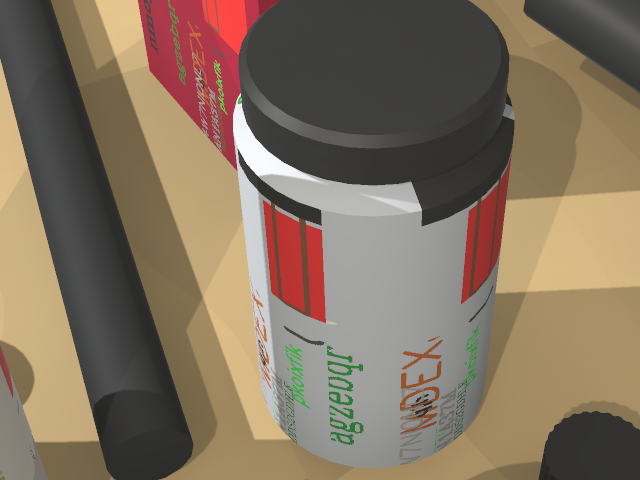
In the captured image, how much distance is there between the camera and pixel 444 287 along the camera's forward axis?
0.970 feet

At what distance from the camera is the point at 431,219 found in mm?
275

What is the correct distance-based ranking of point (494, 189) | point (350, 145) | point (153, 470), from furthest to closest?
point (153, 470), point (494, 189), point (350, 145)

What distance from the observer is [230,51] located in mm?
394

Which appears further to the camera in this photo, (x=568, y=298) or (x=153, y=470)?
(x=568, y=298)

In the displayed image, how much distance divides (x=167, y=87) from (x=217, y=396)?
0.145 m

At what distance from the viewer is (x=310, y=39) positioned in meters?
0.283

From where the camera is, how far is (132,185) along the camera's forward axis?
43.6 centimetres

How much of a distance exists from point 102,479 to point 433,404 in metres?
0.100

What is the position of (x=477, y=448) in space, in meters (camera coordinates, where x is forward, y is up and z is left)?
(0.357, -0.061, -0.046)

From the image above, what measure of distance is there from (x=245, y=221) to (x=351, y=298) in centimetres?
3.5

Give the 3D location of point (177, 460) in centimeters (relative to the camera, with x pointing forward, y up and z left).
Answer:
(34.9, -6.3, 4.1)

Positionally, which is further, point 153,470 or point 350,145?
point 153,470

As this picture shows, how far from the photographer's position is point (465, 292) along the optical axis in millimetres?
303

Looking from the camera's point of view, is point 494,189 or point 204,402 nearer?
point 494,189

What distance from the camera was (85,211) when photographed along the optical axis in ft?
1.288

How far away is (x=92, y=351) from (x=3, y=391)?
0.243ft

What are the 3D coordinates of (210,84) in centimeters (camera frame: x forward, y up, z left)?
(42.4, 5.4, 3.8)

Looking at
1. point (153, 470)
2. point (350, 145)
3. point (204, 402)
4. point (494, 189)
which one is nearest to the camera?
point (350, 145)

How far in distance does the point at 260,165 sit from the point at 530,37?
0.236 metres

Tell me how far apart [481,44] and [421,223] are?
44 mm

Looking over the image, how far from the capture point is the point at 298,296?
0.301 metres

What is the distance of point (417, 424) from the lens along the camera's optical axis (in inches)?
13.16
